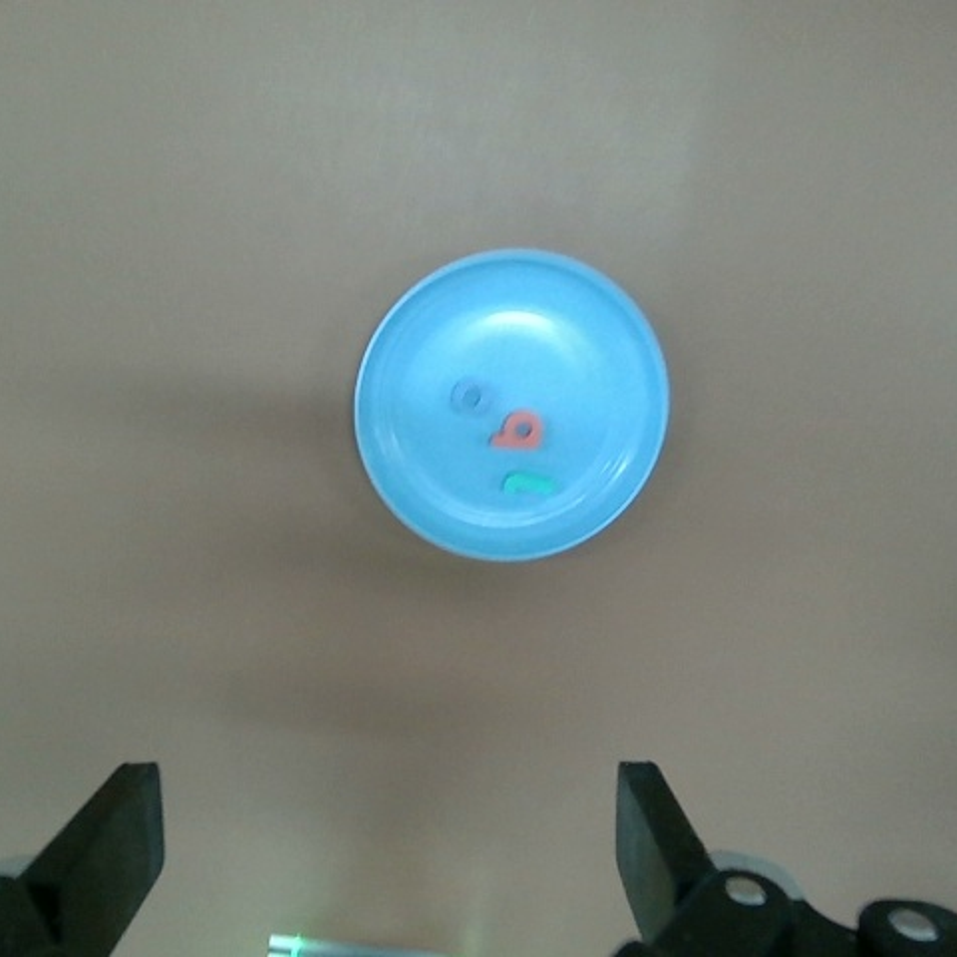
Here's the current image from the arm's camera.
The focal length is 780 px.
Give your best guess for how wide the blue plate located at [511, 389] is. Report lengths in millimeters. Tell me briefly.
The blue plate located at [511, 389] is roughly 197 millimeters across.

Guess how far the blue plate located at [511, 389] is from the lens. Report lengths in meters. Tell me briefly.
The blue plate located at [511, 389] sits 0.505 meters from the camera.

